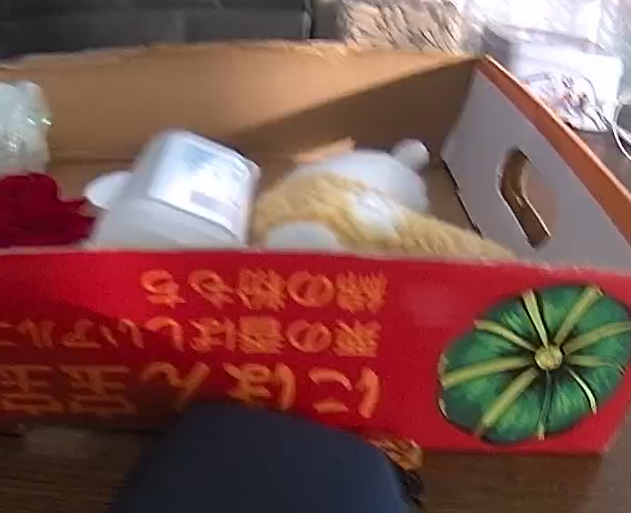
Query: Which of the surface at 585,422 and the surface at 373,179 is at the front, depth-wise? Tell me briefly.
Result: The surface at 585,422, it seems.
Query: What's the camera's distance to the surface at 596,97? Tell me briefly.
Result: About 49.0 cm.
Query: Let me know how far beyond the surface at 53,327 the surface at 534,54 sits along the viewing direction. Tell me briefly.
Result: By about 31.0 cm.
